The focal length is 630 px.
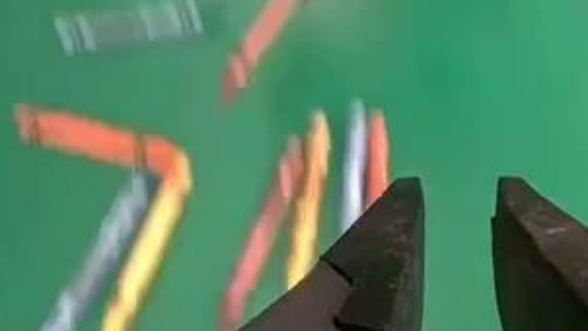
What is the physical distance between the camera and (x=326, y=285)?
0.232 ft

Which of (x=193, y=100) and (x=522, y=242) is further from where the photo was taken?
(x=193, y=100)

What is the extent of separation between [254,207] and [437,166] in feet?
0.290

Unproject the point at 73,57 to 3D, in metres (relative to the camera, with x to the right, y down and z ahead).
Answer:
(-0.120, -0.061, 0.372)

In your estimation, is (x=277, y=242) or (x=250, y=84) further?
(x=250, y=84)

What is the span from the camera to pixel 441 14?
34.5 cm

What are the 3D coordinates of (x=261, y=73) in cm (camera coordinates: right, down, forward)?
(-1.6, -5.0, 34.5)

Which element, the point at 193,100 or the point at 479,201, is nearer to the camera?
the point at 479,201

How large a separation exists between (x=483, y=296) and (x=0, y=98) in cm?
27.0

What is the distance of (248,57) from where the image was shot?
35.2 centimetres

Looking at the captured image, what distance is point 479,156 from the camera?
29.8 cm

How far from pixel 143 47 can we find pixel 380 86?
0.445 feet

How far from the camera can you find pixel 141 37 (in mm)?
370

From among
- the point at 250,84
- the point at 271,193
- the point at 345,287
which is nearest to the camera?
the point at 345,287

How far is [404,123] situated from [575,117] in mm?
86

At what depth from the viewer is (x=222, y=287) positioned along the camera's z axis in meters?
0.290

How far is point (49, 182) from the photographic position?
33.3 centimetres

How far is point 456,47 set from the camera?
13.05 inches

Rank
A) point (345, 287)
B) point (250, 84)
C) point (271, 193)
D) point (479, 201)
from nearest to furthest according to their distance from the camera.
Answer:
point (345, 287) < point (479, 201) < point (271, 193) < point (250, 84)

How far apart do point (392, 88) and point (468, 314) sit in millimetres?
122

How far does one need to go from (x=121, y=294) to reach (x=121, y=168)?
6.5cm

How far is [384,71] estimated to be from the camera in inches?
13.08

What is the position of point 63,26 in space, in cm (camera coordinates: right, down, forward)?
(-13.0, -8.1, 38.5)
